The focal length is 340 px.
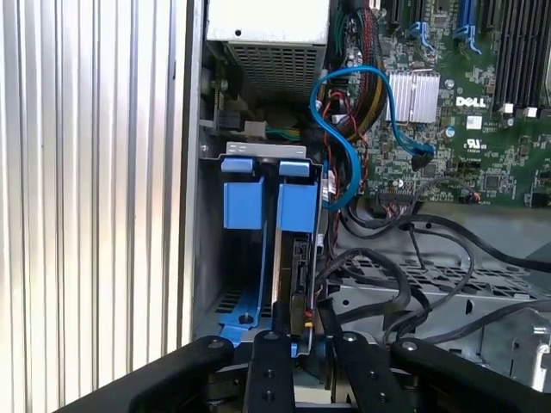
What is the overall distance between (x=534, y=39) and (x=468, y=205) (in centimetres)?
15.4

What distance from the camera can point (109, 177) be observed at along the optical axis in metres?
0.349

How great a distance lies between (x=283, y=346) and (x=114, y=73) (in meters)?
0.338

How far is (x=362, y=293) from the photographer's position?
9.90 inches

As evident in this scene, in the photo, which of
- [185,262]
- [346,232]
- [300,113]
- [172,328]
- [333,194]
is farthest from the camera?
[172,328]

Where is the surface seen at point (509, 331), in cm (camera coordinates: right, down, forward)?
(14.9, 7.7, 21.5)

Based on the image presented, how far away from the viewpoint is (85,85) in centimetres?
34.2

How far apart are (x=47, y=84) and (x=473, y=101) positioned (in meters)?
0.416

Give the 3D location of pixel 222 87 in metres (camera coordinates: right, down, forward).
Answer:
(-0.031, -0.074, 0.202)

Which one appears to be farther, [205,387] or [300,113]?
[300,113]

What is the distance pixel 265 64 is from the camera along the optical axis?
8.09 inches

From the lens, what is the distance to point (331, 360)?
103 mm

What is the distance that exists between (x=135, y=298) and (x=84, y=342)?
7.7 centimetres

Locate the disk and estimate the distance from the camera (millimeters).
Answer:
[299, 262], 198 millimeters

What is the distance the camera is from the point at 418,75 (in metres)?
0.304

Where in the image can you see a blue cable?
(354, 165)

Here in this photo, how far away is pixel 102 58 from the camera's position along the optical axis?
0.339m

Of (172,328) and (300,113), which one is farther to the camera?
(172,328)

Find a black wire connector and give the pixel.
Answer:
(306, 321)

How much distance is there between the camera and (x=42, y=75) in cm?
34.4
